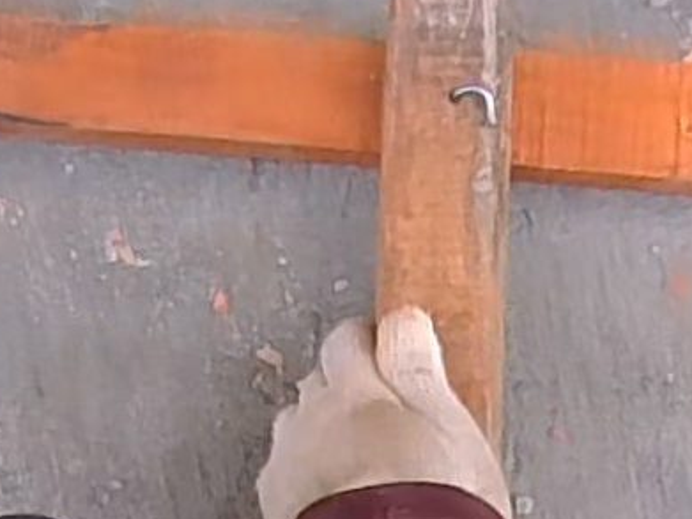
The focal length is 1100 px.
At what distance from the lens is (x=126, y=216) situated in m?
0.58

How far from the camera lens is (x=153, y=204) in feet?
1.92

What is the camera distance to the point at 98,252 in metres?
0.58

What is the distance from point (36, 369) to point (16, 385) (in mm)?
14

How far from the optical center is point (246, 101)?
0.56 meters

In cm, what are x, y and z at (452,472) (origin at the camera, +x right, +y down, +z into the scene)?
(4.1, 8.6, 45.9)

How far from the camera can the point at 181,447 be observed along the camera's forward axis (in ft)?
1.86

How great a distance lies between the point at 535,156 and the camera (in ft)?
1.84

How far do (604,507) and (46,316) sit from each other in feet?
0.98

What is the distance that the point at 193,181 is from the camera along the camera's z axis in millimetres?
588

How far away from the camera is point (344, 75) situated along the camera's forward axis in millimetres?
556

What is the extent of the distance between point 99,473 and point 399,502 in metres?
0.18

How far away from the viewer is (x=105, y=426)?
0.57 m

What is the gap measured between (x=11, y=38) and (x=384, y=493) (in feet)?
0.96

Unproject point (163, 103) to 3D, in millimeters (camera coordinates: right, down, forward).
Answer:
(-93, -80, 556)

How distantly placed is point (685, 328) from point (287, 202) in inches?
8.22

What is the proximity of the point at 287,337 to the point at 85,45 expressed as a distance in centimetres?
18.3

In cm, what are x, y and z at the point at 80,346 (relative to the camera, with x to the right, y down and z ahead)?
(-14.0, 4.6, 57.0)
